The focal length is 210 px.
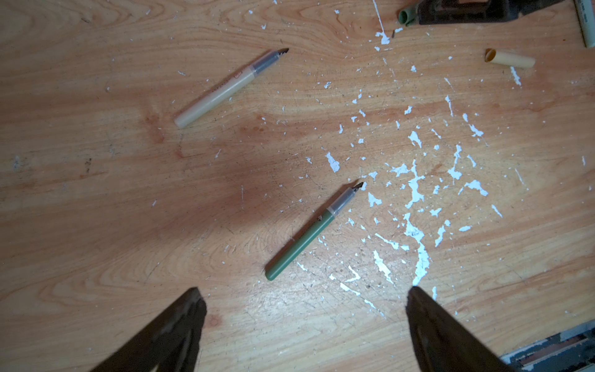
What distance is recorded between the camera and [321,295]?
201 millimetres

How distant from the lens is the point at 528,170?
25.0 centimetres

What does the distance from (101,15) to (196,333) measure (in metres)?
0.250

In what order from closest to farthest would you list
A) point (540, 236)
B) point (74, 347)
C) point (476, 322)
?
point (74, 347), point (476, 322), point (540, 236)

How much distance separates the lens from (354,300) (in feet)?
0.678

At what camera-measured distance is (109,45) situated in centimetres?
18.0

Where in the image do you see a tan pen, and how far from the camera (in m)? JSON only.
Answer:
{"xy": [230, 87], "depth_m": 0.187}

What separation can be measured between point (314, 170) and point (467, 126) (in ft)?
0.614

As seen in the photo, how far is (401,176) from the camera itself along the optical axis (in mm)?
221

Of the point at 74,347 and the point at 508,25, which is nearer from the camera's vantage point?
the point at 74,347

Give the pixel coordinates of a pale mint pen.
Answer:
(585, 23)

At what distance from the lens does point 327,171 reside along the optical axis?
0.208 meters

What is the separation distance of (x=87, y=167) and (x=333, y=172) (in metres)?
0.214

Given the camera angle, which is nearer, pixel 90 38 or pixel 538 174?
pixel 90 38

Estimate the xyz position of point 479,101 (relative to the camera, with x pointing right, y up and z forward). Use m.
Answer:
(0.209, 0.086, 0.243)

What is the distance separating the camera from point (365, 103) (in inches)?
8.58

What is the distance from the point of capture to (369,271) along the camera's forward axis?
0.691 feet

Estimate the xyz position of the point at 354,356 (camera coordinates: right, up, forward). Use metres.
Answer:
(0.052, -0.162, 0.204)

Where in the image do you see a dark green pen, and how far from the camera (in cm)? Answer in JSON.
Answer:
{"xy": [314, 230], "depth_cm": 19.6}

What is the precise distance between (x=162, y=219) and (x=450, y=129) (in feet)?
1.002
